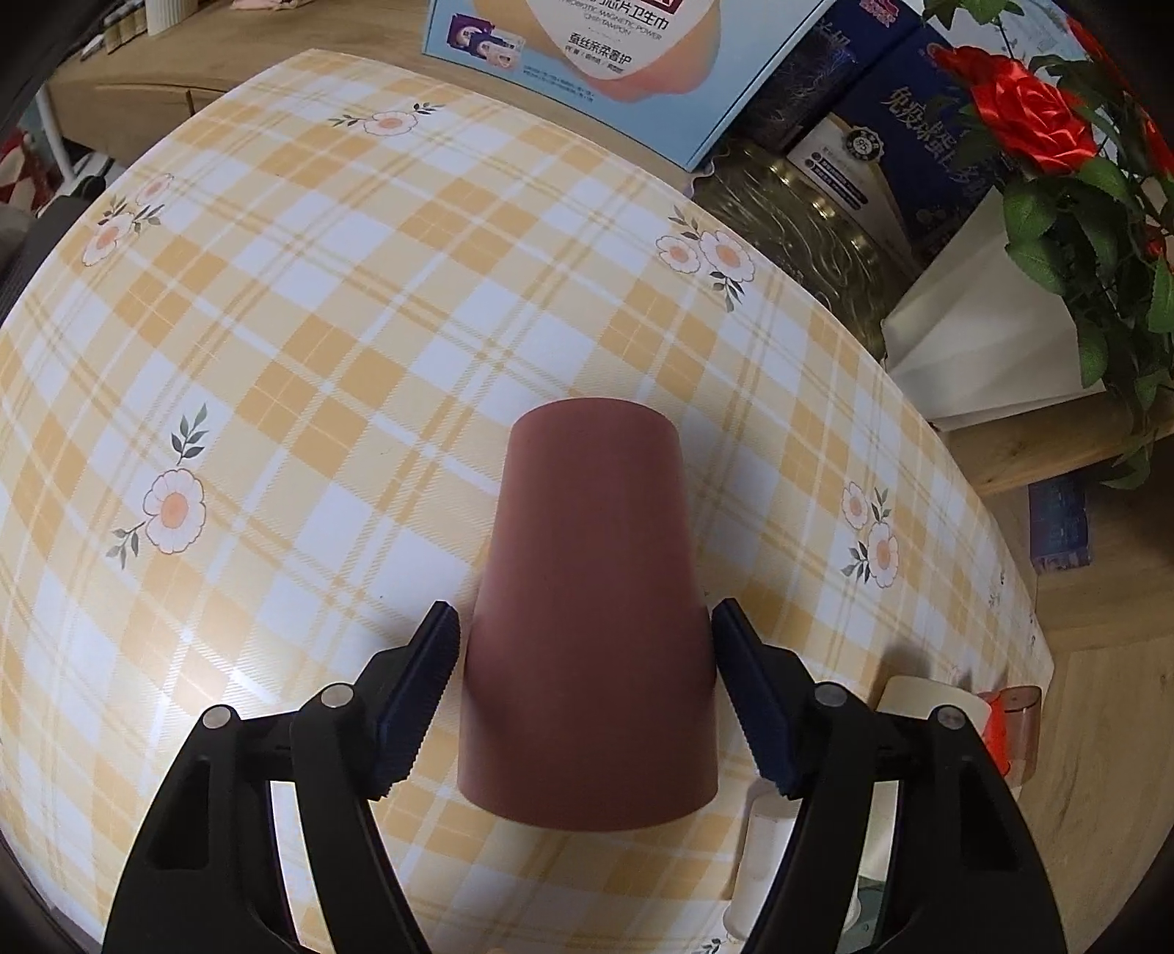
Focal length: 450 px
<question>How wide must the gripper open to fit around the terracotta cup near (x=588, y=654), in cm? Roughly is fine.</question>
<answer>5 centimeters</answer>
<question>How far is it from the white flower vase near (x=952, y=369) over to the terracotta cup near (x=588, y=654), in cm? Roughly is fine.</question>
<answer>35 centimeters</answer>
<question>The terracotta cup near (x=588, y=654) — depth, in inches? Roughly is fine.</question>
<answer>3 inches</answer>
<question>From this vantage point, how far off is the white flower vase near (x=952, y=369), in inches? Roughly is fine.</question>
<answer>10 inches</answer>
